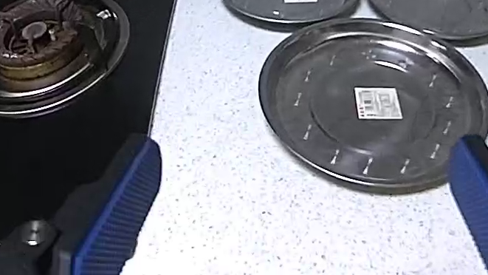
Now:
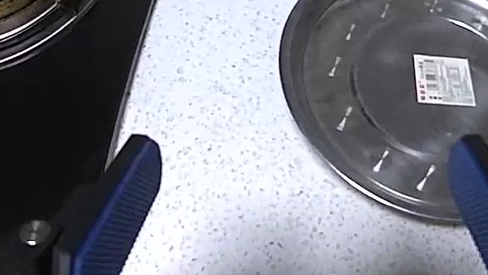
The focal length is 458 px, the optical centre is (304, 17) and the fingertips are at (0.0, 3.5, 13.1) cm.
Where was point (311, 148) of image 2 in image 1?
[285, 151]
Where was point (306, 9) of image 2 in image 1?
[274, 62]
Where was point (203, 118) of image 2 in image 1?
[208, 137]
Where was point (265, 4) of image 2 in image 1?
[244, 61]
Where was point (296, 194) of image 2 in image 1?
[277, 180]
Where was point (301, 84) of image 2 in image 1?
[275, 111]
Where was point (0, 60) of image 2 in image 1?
[44, 107]
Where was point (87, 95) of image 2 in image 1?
[120, 127]
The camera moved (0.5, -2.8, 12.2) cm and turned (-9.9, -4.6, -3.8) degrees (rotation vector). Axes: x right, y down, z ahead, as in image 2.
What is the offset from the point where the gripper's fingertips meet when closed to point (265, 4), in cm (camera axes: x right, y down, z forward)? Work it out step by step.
Same point in image 1: (244, 61)
Lens distortion: small
Corrected for the turn = (244, 61) rotated by (9.9, 4.6, 3.8) degrees = (281, -21)
Shift in y = -21 - 4 = -25 px
Pixels from centre = -21 - 17 = -38 px
Depth = (focal length * move down - pixels from centre * move ahead) / shift = (458 * (-2.8) - (-38) * 12.2) / (-25) = (-1282.4 - (-463.6)) / (-25) = -818.8 / (-25) = 32.8 cm
Right of the camera = (x - centre x) * depth / focal length = (265 - 304) * 32.8 / 458 = -2.8 cm
Down from the camera = (y - centre y) * depth / focal length = (4 - 17) * 32.8 / 458 = -0.9 cm
From the fingertips = (right, down, depth) - fingertips = (-2.8, -0.9, 32.8) - (0.0, 3.5, 13.1) = (-2.8, -4.4, 19.7) cm
Between the fingers? no
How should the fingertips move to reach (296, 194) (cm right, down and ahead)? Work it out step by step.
Same point in image 1: (277, 180)
Lens distortion: small
Corrected for the turn = (277, 180) rotated by (9.9, 4.6, 3.8) degrees = (307, 94)
Shift in y = 94 - 194 = -100 px
Pixels from centre = 94 - 17 = 77 px
Depth = (focal length * move down - pixels from centre * move ahead) / shift = (458 * (-2.8) - 77 * 12.2) / (-100) = (-1282.4 - 939.4) / (-100) = -2221.8 / (-100) = 22.2 cm
Right of the camera: about -0.4 cm
Down from the camera: about 9.1 cm
From the fingertips = (right, down, depth) - fingertips = (-0.4, 9.1, 22.2) - (0.0, 3.5, 13.1) = (-0.4, 5.6, 9.1) cm
Between the fingers? no
